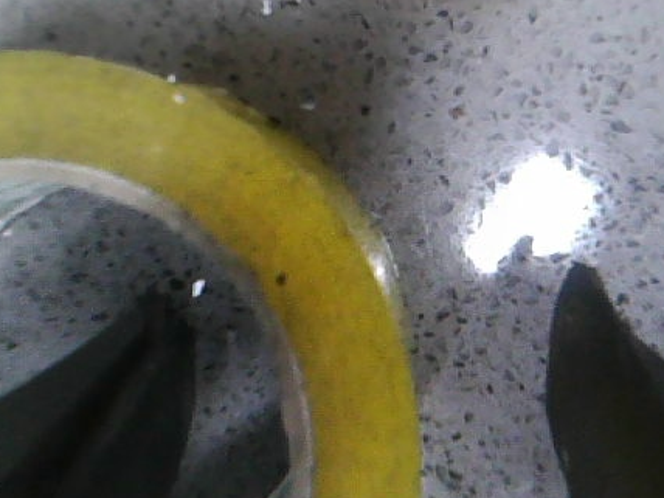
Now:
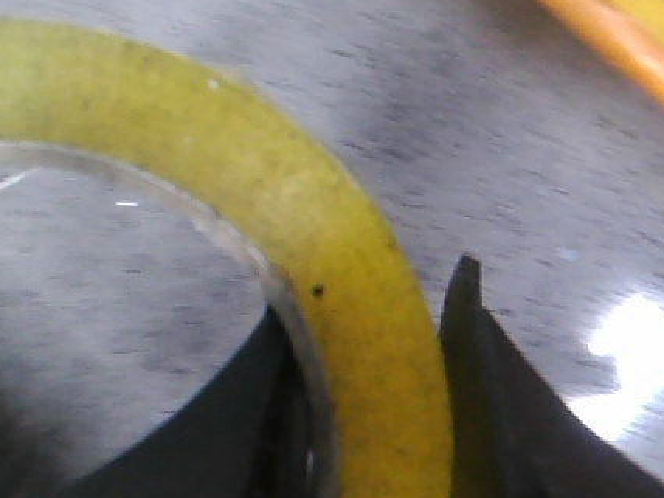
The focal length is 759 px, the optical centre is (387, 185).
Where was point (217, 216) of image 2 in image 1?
moved
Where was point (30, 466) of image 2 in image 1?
out of view
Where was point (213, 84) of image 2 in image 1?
moved
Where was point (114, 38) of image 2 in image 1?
moved
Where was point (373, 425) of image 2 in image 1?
moved
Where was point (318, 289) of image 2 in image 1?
moved
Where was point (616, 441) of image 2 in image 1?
hidden
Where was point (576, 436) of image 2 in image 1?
on the gripper
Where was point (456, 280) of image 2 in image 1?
on the gripper
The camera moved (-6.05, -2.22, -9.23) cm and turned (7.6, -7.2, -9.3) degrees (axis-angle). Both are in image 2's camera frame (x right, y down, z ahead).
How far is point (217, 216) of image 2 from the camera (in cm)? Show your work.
Match in image 1: it moved, so can't triangulate
Depth: about 9.8 cm
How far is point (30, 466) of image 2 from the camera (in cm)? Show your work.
Match in image 1: out of view, so can't triangulate
Depth: about 26.3 cm
